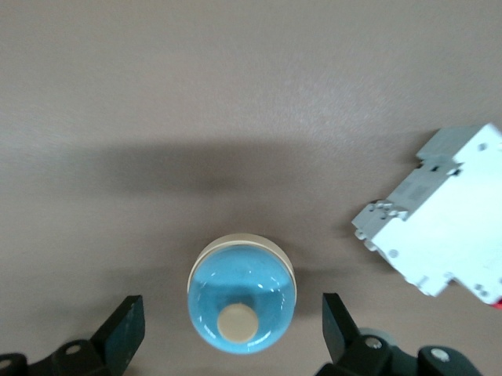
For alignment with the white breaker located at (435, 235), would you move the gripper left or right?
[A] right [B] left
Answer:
[A] right
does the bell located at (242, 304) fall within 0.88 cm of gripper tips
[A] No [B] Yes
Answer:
[A] No
